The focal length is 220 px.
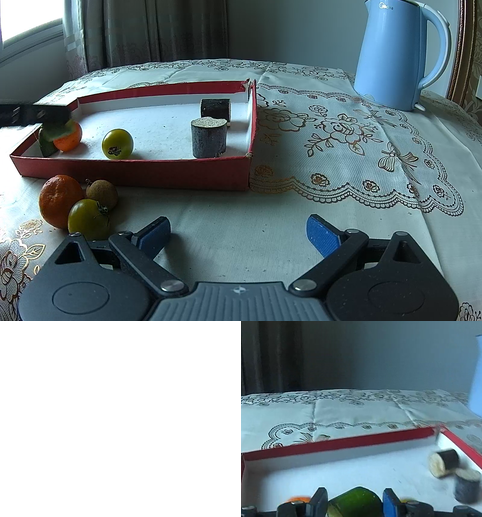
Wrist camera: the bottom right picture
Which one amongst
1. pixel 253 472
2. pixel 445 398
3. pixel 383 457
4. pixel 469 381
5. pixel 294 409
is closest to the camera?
pixel 253 472

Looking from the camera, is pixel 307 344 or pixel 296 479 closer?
pixel 296 479

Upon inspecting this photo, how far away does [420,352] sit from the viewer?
1.12 m

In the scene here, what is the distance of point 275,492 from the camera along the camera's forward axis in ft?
0.81

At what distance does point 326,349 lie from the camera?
1.24m

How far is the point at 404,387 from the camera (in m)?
1.21

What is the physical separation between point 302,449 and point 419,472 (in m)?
0.17

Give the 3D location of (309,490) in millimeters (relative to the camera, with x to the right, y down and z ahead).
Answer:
(-62, 86, 256)

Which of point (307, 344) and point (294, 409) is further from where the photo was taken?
point (307, 344)

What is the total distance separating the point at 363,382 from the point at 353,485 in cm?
102.6

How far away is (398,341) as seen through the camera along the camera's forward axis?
1130 mm

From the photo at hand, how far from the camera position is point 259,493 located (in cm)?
24.2

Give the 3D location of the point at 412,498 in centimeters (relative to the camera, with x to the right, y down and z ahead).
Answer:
(6.2, 9.4, 25.5)

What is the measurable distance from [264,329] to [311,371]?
0.39 meters

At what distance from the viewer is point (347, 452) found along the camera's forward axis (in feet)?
1.05

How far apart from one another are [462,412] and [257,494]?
50.5cm

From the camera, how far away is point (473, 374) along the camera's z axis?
1.05 meters

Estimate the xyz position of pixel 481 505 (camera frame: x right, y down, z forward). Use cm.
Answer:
(15.3, 10.5, 23.9)

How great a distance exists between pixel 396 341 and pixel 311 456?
0.98 metres

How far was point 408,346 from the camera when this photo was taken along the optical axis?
112.4cm

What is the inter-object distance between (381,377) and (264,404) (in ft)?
2.63

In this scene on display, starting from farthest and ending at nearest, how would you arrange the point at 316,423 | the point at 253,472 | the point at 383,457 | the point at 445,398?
the point at 445,398 → the point at 316,423 → the point at 383,457 → the point at 253,472
